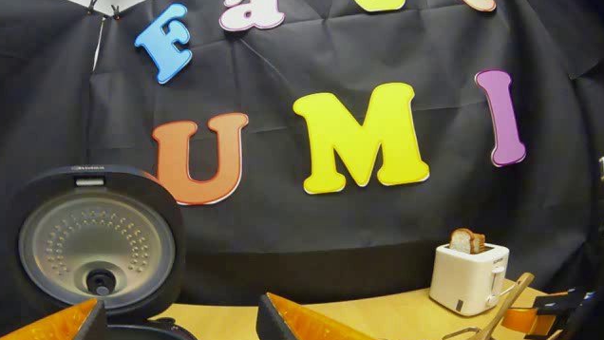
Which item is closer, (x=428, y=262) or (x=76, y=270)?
(x=76, y=270)

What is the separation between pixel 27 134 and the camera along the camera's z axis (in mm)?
651

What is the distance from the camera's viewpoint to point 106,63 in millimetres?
946

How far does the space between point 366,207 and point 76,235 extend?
63.9 centimetres

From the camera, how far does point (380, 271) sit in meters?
0.741

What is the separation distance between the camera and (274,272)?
0.758 metres

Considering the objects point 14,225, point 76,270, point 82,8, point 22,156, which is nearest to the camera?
point 14,225

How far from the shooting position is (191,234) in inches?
31.20

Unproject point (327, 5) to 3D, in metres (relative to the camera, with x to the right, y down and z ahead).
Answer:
(0.130, -0.567, 0.818)

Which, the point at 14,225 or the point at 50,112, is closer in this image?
the point at 14,225

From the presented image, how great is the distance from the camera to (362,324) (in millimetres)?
605

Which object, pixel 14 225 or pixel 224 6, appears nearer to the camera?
pixel 14 225

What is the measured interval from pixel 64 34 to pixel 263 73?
838 millimetres

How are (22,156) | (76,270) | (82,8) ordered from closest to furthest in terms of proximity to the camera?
(76,270), (22,156), (82,8)

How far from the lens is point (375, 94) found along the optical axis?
764 mm

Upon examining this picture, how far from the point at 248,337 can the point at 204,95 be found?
767 millimetres

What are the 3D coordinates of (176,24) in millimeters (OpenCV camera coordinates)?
(-413, -626, 926)

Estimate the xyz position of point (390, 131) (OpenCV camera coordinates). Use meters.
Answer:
(0.234, -0.107, 0.749)

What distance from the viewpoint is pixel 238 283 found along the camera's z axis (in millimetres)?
766

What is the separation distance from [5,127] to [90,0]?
2.784 ft

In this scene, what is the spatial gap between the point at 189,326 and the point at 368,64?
887 mm

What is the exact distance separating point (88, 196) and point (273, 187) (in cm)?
55.3

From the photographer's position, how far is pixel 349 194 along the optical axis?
0.756m
